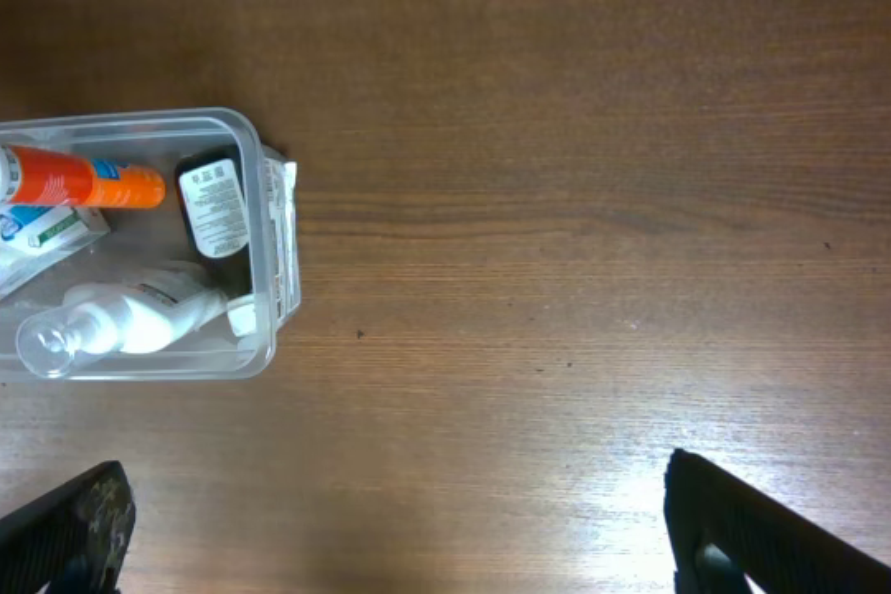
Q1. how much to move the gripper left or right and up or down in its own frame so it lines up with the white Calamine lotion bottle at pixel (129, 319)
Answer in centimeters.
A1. Left by 12.5cm and down by 5.1cm.

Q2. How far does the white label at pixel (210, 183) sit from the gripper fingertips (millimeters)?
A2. 261mm.

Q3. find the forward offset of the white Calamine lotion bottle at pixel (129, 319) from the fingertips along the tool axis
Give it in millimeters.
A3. 166mm.

